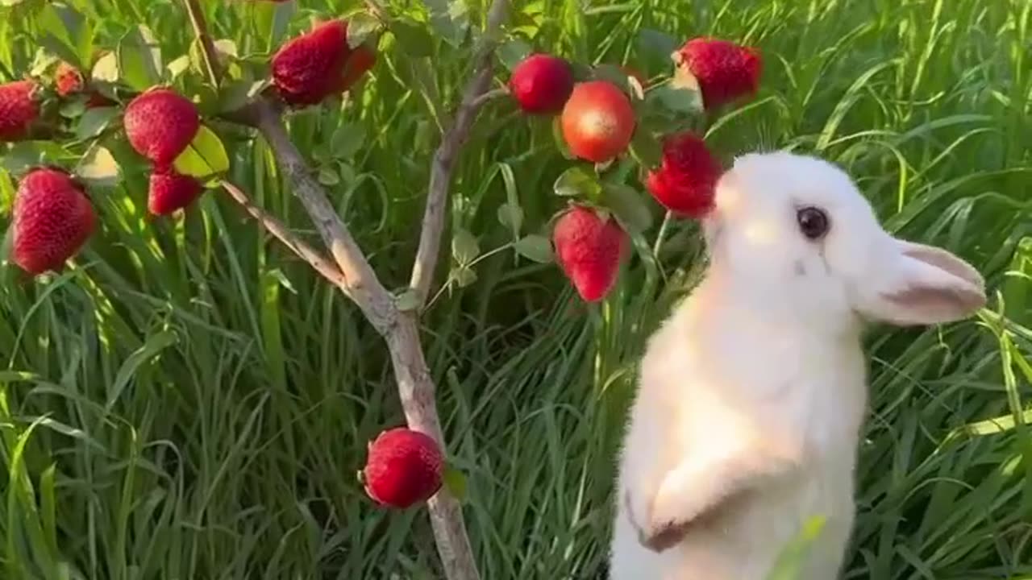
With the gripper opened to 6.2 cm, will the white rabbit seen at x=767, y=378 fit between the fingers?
No.

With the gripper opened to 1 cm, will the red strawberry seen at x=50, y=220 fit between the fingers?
No.

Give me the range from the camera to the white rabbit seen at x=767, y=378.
82.3 cm.

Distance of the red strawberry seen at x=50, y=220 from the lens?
79.0 cm.

